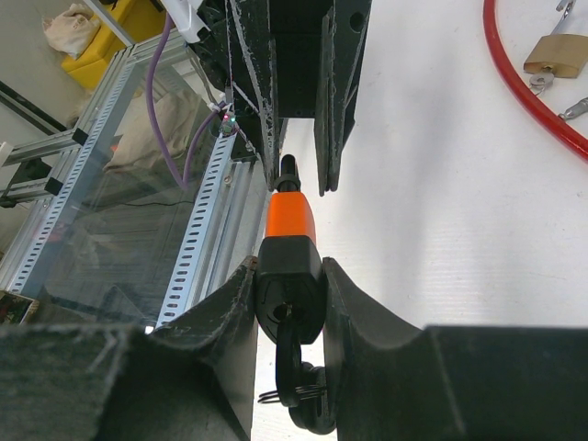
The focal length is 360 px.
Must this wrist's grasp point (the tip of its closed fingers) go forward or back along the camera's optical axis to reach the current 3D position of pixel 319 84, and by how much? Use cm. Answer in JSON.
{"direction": "forward", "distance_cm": 3.3}

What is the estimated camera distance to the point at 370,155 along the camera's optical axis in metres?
0.409

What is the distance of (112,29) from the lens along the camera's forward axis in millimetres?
2164

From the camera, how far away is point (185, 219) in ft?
1.662

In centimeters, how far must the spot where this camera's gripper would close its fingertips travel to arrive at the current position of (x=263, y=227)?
28.5

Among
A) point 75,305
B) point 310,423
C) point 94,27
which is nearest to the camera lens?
point 310,423

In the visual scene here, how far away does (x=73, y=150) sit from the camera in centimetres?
75.5

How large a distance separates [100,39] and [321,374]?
2.757 metres

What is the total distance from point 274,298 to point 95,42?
9.153ft

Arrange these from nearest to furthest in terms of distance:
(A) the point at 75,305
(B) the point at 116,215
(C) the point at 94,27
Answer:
(A) the point at 75,305, (B) the point at 116,215, (C) the point at 94,27

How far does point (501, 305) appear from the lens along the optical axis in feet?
0.932

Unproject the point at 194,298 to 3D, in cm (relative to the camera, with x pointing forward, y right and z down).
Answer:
(42.8, -12.1, 9.0)

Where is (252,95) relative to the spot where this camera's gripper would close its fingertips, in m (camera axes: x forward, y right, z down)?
(0.057, -0.024, -0.092)

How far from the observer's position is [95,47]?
225.0 centimetres

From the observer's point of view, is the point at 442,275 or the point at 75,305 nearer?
the point at 442,275

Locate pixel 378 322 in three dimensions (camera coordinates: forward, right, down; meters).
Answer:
(0.081, 0.019, 0.022)

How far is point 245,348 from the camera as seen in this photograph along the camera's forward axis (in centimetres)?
9.1

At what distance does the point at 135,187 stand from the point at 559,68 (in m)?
0.601

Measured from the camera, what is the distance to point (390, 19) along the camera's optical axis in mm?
506

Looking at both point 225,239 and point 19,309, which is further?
point 19,309

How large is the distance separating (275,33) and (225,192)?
12.22 inches

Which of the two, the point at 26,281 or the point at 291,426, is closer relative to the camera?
the point at 291,426

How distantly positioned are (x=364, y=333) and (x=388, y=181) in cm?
33.1

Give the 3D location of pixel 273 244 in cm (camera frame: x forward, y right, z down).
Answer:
(11.8, -0.7, 0.7)

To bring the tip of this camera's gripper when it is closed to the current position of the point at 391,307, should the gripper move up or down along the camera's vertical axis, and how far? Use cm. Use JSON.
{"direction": "down", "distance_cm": 5.8}

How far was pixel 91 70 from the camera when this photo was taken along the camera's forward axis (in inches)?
90.51

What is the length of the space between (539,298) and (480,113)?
199mm
